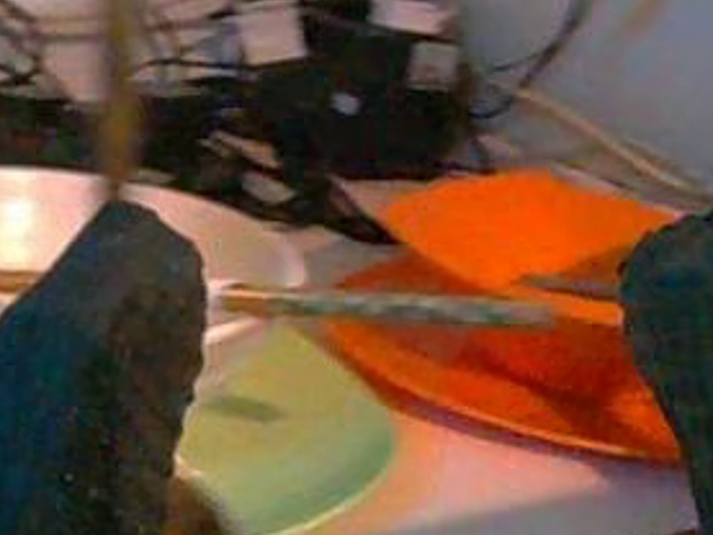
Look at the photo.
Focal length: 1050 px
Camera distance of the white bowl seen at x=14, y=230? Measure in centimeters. It's roughly 38.0 centimeters from the lens.
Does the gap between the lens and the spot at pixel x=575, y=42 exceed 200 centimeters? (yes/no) no
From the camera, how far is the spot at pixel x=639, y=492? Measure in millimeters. Maybe 377 millimeters.
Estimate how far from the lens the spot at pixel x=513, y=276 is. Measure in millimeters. Roughly 499 millimeters from the viewpoint.
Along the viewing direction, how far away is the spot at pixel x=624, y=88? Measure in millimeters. Looks like 648 millimeters.
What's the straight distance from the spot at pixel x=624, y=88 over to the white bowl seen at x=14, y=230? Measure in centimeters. Close to 40.9 centimeters.
